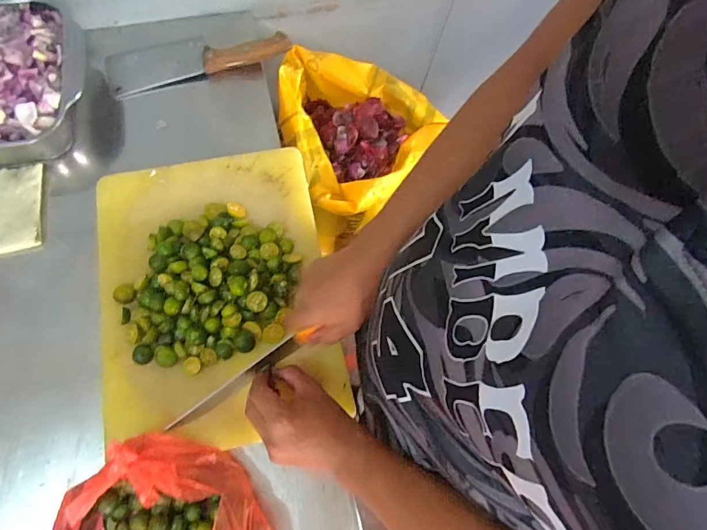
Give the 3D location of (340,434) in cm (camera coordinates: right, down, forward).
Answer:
(-1.5, 17.9, 46.7)

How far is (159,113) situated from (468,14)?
2.193 feet

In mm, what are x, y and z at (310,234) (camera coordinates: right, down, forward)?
(-63, -44, 630)

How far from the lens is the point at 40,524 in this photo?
49.7 cm

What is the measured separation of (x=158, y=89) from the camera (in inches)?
27.94

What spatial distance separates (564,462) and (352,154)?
0.70 metres

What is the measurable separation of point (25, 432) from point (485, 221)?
60.3 cm

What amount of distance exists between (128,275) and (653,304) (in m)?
0.58

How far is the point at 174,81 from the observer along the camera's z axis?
713mm

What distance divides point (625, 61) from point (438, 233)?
0.496 feet

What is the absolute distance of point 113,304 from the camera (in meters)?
0.55

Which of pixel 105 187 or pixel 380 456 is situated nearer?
pixel 380 456

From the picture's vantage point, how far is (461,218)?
28.6 cm

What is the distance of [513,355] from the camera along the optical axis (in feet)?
0.70

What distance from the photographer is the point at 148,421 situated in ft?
1.74

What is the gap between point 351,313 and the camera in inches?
19.57

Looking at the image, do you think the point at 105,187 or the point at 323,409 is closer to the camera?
the point at 323,409

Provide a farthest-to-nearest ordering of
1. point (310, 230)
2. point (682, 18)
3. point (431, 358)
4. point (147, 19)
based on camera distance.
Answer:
1. point (147, 19)
2. point (310, 230)
3. point (431, 358)
4. point (682, 18)

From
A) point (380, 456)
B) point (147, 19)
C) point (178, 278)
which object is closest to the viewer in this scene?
point (380, 456)

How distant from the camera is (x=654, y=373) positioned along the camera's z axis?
6.08 inches

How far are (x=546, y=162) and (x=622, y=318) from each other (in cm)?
8.1

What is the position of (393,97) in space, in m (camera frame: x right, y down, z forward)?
(0.070, -0.305, 0.813)

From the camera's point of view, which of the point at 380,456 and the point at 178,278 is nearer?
the point at 380,456
